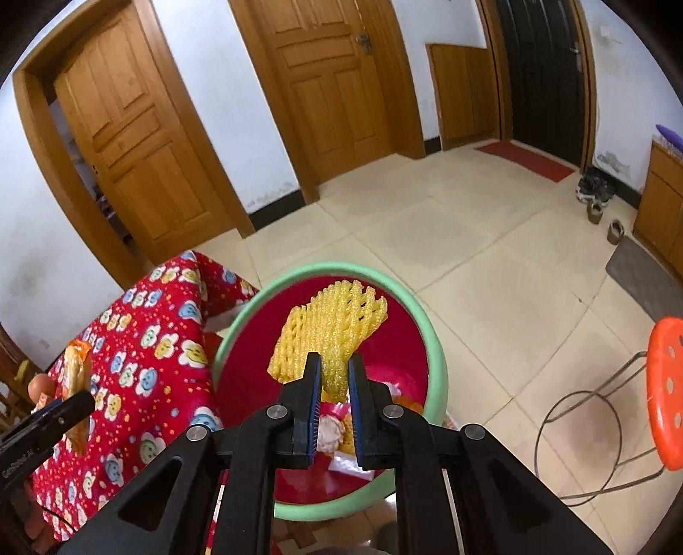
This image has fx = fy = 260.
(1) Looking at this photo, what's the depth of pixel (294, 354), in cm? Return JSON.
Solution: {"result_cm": 13.2}
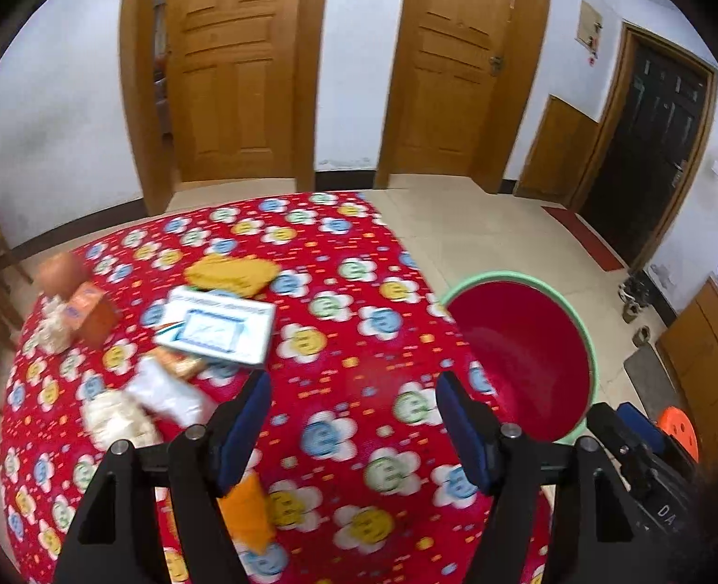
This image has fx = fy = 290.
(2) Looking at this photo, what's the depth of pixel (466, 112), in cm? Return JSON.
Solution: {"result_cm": 157.4}
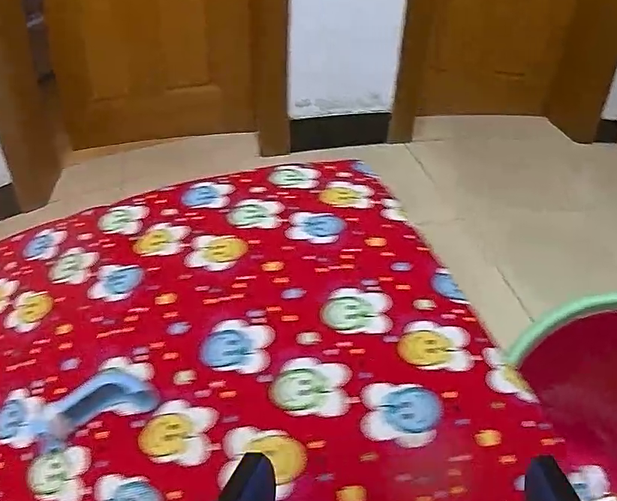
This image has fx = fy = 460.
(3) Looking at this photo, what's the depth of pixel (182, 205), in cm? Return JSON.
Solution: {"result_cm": 36.5}
